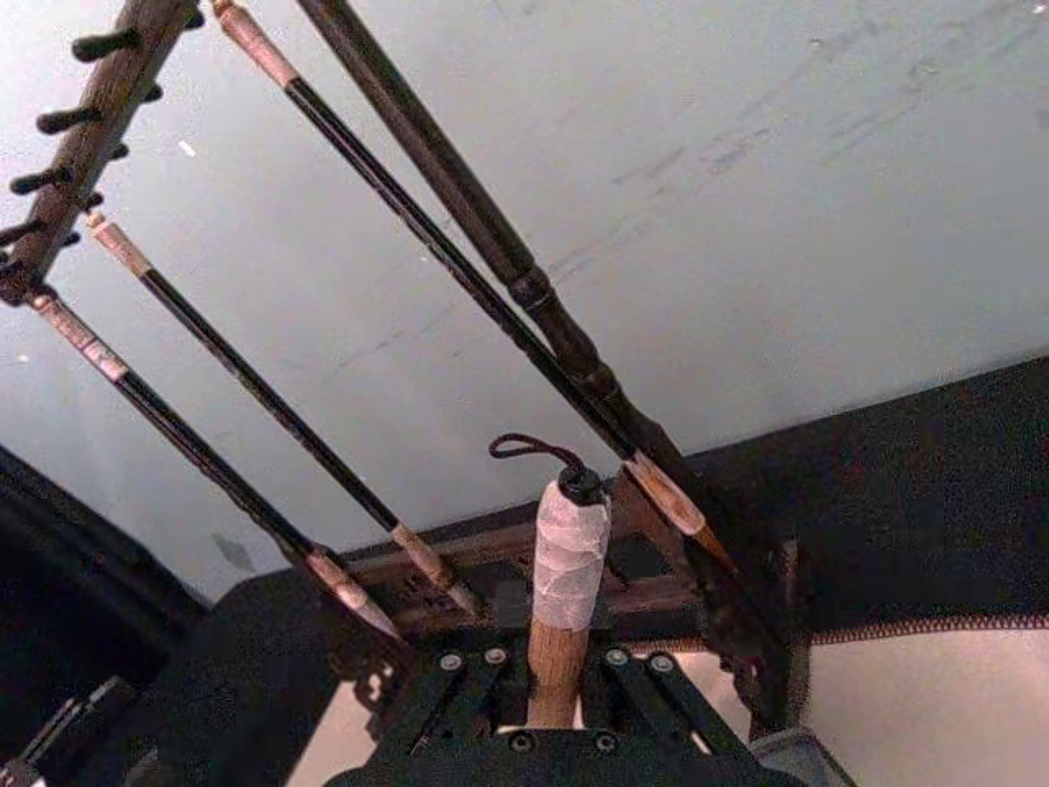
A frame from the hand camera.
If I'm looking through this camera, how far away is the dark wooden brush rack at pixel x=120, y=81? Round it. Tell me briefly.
The dark wooden brush rack at pixel x=120, y=81 lies at roughly 0.21 m from the camera.
